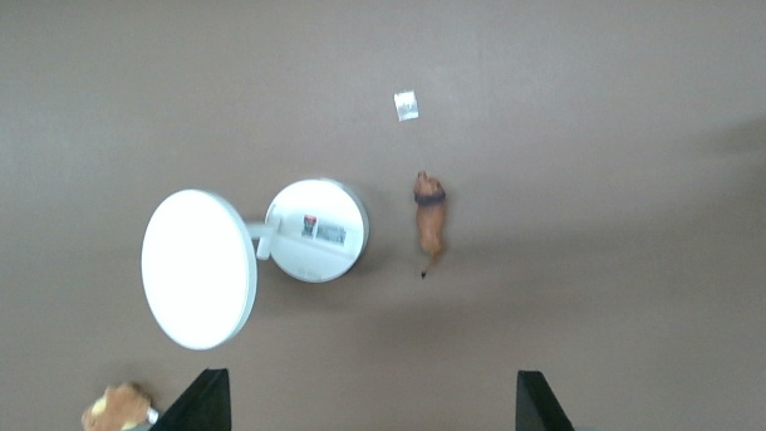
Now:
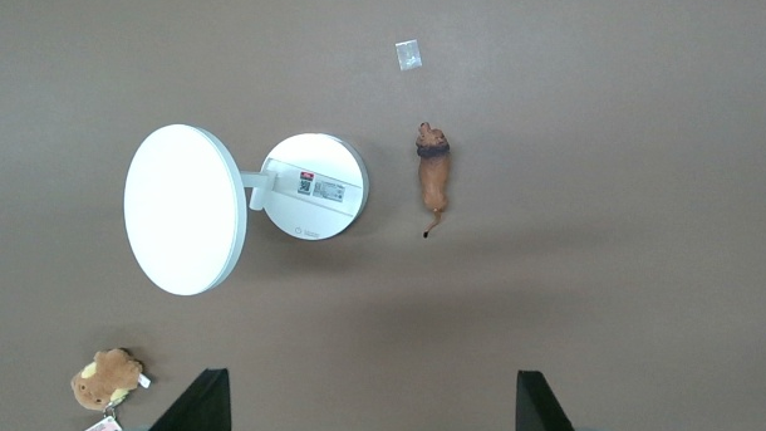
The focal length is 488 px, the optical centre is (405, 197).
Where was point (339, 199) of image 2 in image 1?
[341, 242]
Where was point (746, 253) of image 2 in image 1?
[729, 292]
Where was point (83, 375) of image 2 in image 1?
[93, 410]
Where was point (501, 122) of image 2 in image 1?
[494, 168]
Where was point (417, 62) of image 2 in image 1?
[414, 112]
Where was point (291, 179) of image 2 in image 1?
[295, 223]
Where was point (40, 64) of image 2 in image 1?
[58, 113]
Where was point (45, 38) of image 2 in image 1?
[63, 88]
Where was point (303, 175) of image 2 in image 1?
[306, 220]
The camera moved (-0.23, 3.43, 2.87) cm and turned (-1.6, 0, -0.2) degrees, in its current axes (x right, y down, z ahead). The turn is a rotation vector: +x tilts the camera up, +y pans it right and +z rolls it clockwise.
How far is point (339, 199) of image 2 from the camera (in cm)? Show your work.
In image 1: (341, 242)
Lens distortion: small
Corrected for the turn = (341, 242) rotated by (1.6, 0, 0.2) degrees = (341, 228)
Disparity in y = 228 - 199 = 29 px
Pixels from centre = 228 - 197 = 31 px
Depth = (focal length * move down - pixels from centre * move ahead) / disparity = (488 * 3.43 - 31 * 2.87) / 29 = (1673.84 - 88.97) / 29 = 1584.87 / 29 = 54.7 cm
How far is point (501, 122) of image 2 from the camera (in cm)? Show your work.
In image 1: (494, 168)
Lens distortion: small
Corrected for the turn = (494, 168) rotated by (1.6, 0, 0.2) degrees = (494, 155)
Disparity in y = 155 - 122 = 33 px
Pixels from centre = 155 - 197 = -42 px
Depth = (focal length * move down - pixels from centre * move ahead) / disparity = (488 * 3.43 - (-42) * 2.87) / 33 = (1673.84 - (-120.54)) / 33 = 1794.38 / 33 = 54.4 cm
